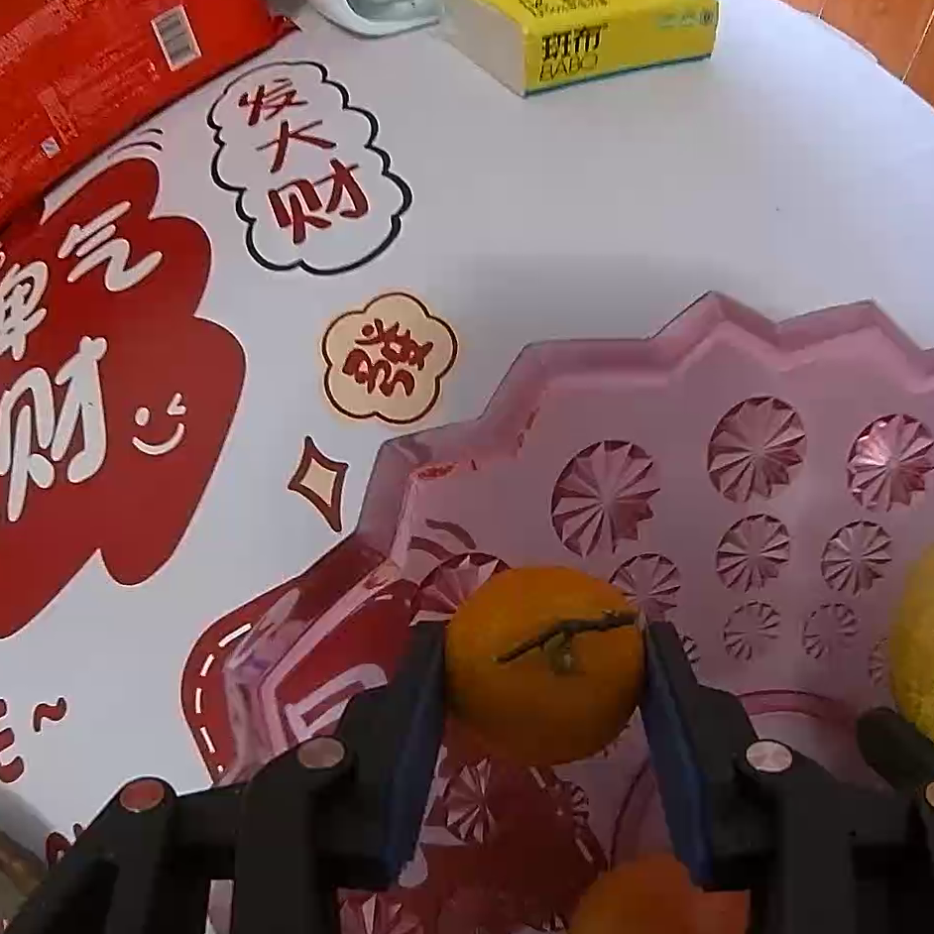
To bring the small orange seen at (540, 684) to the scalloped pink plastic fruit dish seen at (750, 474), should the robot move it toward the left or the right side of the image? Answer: right
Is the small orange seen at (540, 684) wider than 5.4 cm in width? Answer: no
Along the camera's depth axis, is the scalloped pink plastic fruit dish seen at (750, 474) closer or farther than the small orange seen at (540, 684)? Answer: farther
